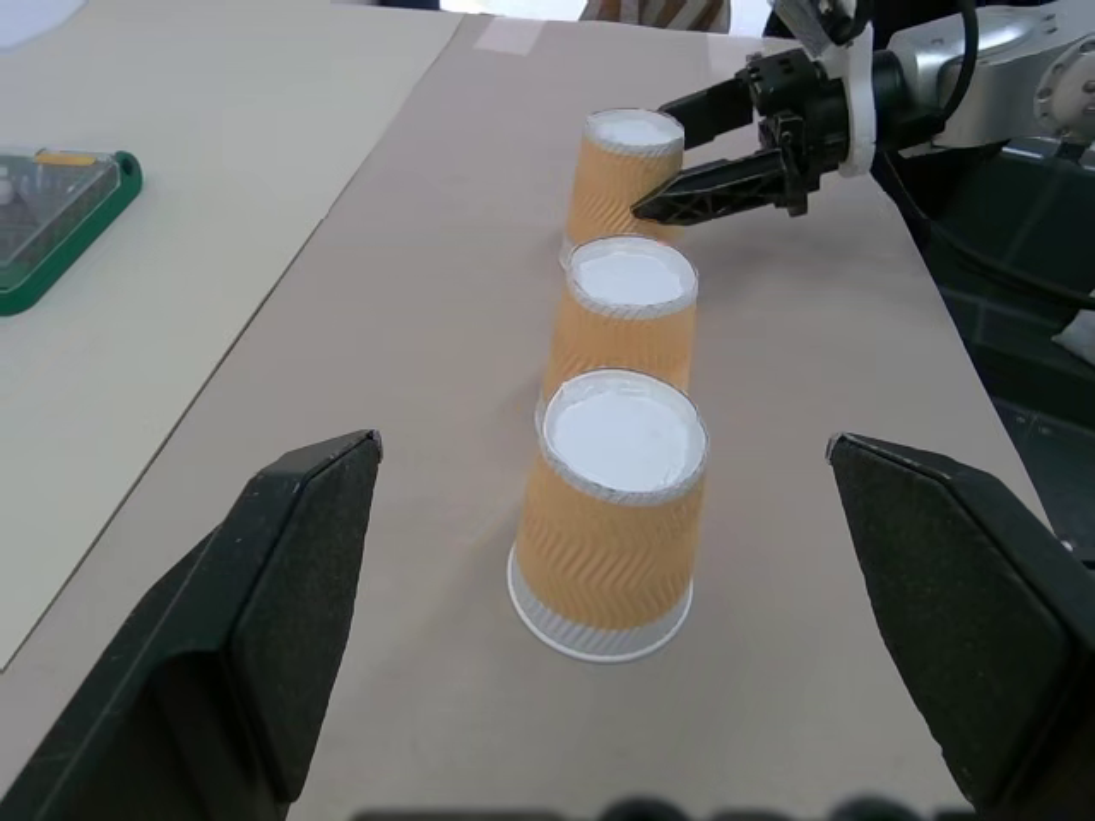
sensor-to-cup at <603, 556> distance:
198 millimeters
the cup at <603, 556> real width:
54 millimeters
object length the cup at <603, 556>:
102 millimeters
